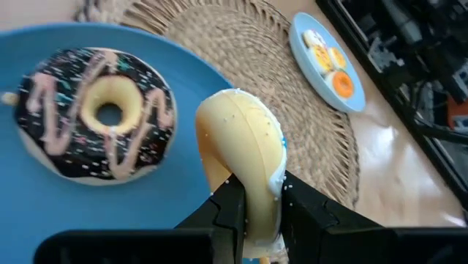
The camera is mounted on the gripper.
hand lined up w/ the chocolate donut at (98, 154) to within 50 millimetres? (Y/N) N
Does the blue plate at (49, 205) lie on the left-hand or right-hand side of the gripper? left
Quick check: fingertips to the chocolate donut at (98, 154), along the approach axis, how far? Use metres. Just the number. 0.013
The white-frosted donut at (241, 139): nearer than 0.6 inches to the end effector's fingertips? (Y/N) N
